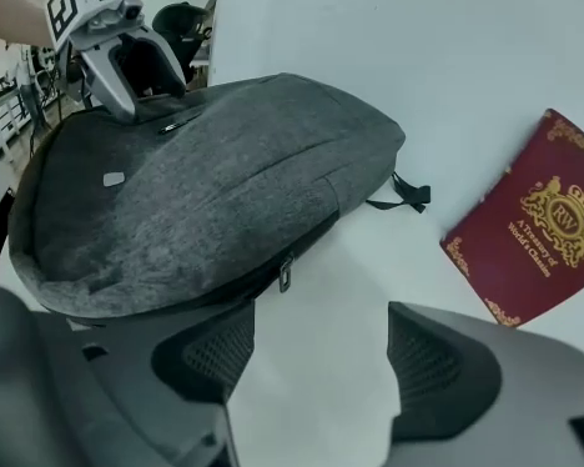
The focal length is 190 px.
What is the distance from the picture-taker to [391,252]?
20.3 cm

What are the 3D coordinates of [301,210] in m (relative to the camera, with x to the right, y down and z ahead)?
(0.007, -0.017, 0.135)

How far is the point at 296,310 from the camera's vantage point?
0.501 feet

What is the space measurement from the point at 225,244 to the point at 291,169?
0.074 metres

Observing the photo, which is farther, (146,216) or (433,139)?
(433,139)

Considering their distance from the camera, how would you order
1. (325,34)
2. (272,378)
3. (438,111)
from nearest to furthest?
(272,378) → (438,111) → (325,34)

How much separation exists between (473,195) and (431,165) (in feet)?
0.267

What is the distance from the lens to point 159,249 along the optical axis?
0.368 ft

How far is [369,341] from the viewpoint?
0.140 metres

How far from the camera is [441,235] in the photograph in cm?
23.4

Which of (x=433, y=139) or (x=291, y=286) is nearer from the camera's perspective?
(x=291, y=286)

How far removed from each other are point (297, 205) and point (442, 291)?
0.198m

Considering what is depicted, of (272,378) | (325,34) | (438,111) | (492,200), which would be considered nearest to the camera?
(272,378)

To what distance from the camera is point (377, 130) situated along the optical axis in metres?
0.188

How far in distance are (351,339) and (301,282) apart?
6.3 cm

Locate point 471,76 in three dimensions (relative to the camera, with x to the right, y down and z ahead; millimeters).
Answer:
(238, -206, 131)

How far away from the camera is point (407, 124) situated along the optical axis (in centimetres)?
24.7

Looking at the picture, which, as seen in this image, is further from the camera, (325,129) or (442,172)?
(442,172)

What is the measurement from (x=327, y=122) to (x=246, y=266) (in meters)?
0.161

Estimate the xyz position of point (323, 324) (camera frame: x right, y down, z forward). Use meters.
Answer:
(0.024, 0.074, 0.147)

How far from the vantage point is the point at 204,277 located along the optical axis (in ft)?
0.365

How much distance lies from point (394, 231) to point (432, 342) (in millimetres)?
199

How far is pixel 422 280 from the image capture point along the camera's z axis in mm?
185
